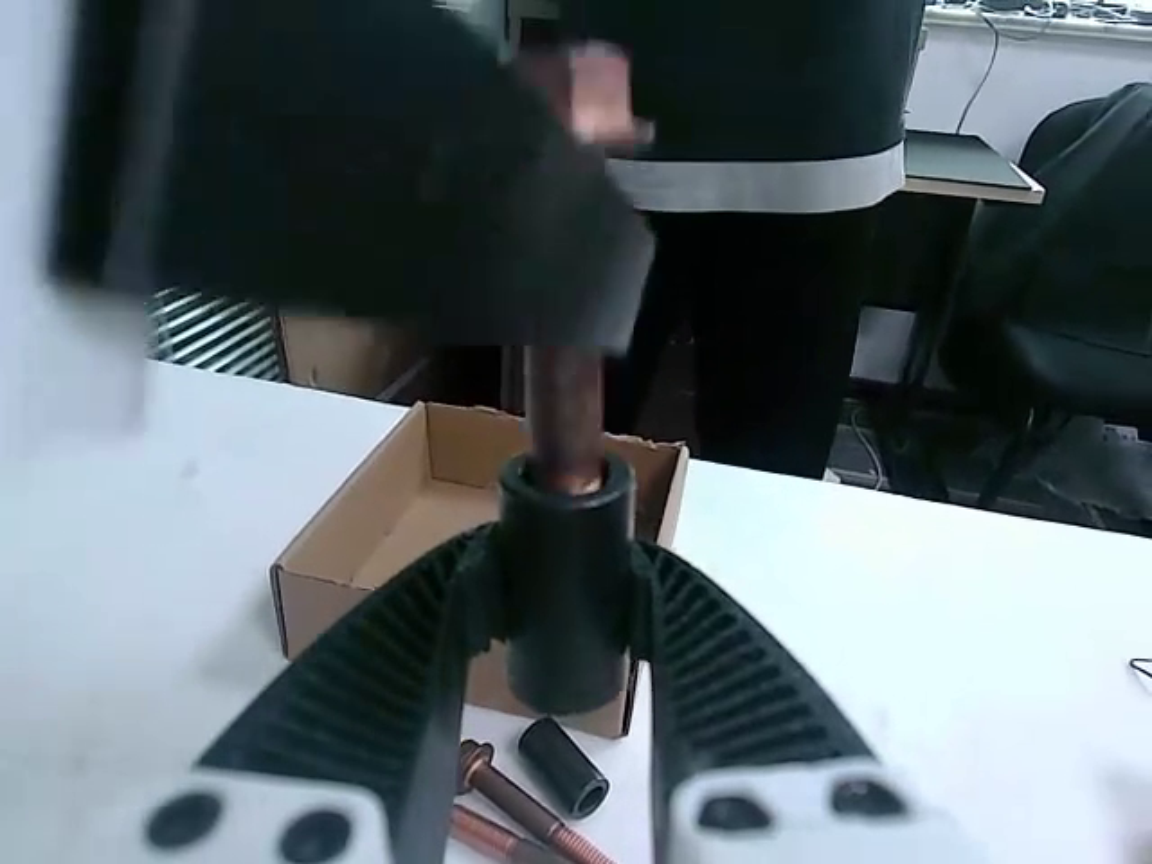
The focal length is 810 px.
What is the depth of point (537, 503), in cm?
11.6
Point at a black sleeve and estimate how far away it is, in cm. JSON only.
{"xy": [567, 587], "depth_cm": 12.1}
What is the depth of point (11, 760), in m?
0.294
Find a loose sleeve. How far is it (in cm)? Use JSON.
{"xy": [564, 767], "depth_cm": 29.3}
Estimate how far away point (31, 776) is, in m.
0.288
